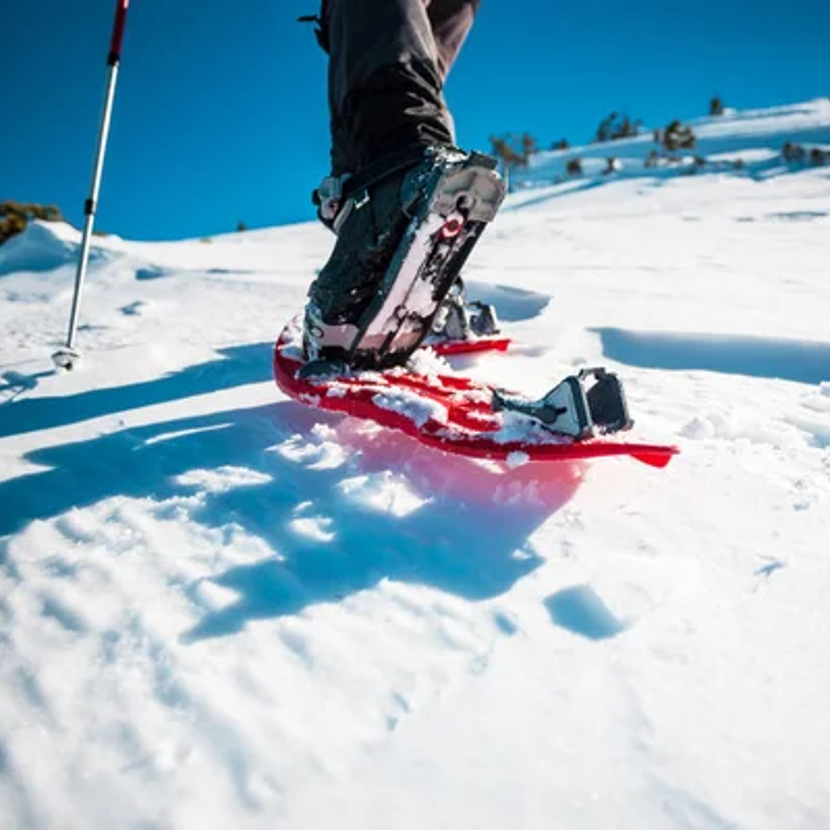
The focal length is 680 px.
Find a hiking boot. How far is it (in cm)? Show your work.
Location: (397, 254)
Endpoints: (328, 357), (463, 154)
Apparent size = sqrt((463 - 328)^2 + (357 - 154)^2) = 244 px
Actual size ≈ 29.5 cm
Distance from the camera = focal length * actual size / apparent size = 680 * 29.5 / 244 = 82.2 cm
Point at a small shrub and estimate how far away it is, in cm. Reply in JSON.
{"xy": [1, 229], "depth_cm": 489.2}
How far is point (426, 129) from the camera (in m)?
0.793
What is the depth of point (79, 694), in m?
0.462
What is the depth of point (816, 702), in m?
0.459
